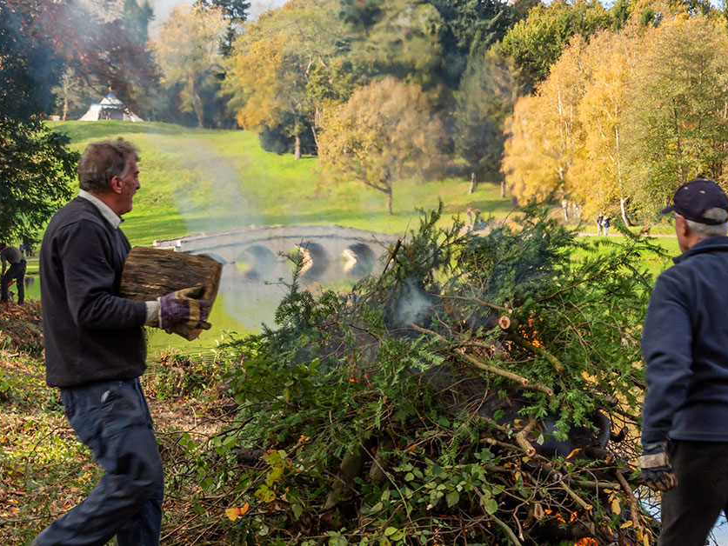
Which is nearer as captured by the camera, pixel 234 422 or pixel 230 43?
pixel 234 422

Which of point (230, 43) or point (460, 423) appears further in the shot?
point (230, 43)

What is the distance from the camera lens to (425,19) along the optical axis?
681 centimetres

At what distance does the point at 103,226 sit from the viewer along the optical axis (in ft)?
11.0

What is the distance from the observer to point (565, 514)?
13.1 ft

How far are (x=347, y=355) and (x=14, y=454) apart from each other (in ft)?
10.4

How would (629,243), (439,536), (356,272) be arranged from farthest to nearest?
(356,272), (629,243), (439,536)

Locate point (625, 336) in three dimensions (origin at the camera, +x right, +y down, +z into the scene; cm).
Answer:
(148, 36, 447)

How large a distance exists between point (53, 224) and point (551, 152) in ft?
18.2

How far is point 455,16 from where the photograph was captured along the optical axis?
690 centimetres

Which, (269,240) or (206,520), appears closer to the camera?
(206,520)

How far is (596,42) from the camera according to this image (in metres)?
20.1

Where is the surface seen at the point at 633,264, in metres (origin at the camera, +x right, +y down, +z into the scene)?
(1.68, -0.05, 4.93)

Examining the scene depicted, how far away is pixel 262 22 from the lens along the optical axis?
6684 millimetres

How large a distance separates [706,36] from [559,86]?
35.9 m

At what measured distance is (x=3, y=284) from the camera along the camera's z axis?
57.9 feet

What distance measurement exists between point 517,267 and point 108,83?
178 inches

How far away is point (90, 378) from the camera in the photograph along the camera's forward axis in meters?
3.24

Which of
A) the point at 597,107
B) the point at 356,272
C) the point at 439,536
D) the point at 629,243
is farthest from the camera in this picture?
the point at 597,107

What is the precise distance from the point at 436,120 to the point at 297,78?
1.21 meters

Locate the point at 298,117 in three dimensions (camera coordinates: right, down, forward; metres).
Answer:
(-0.54, -1.28, 6.67)

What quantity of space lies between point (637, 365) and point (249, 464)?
2.35 m

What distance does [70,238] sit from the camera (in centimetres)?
325
